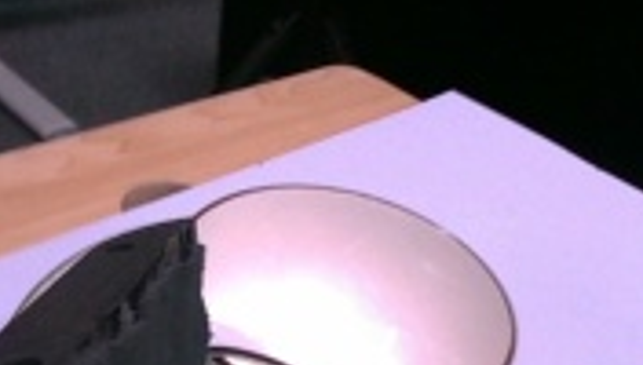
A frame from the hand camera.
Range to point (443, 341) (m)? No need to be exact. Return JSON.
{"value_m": 0.28}

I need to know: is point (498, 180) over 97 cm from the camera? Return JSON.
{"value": false}

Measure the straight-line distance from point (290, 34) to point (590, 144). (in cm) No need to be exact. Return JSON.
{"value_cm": 65}

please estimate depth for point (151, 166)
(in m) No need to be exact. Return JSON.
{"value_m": 0.47}

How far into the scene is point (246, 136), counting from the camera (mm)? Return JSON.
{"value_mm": 521}

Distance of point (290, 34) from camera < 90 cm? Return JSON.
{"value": false}

